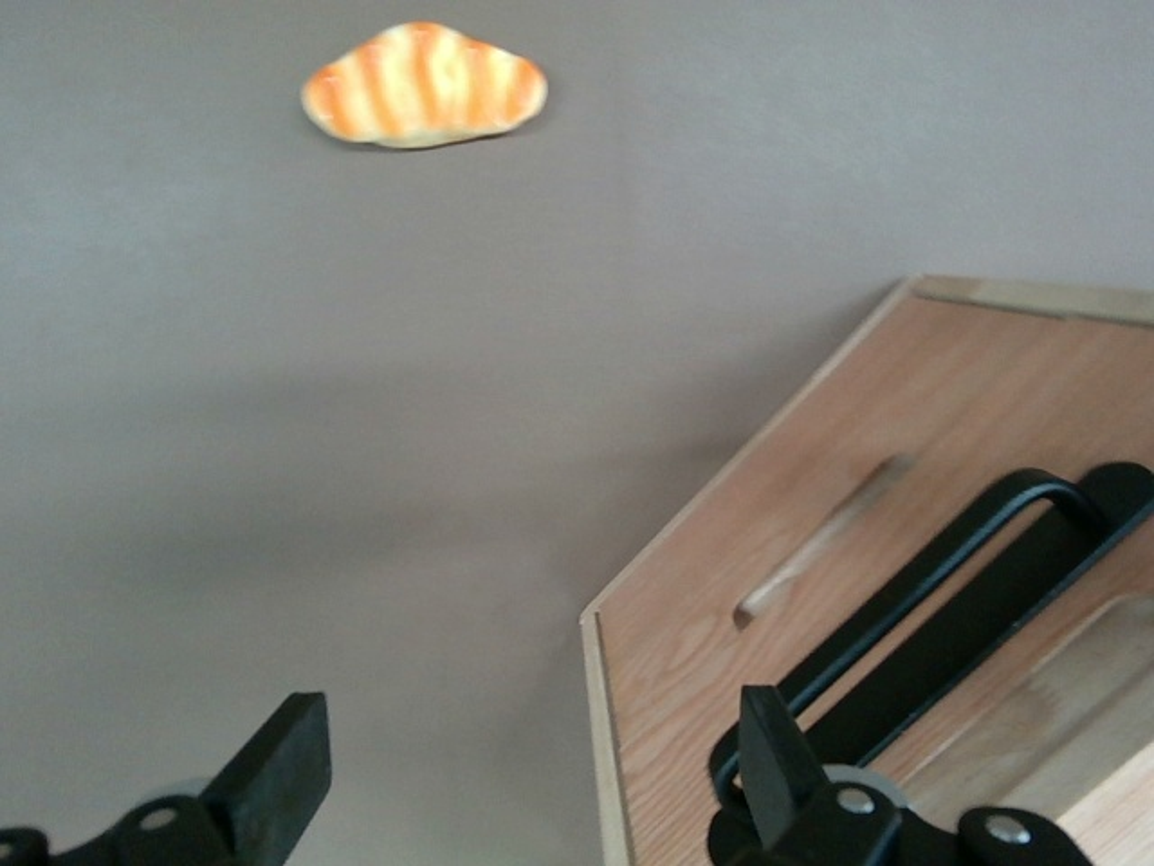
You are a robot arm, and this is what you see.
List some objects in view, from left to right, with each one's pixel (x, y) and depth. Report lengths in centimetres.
toy bread: [413, 83]; 38.6 cm
wooden box: [952, 386]; 34.7 cm

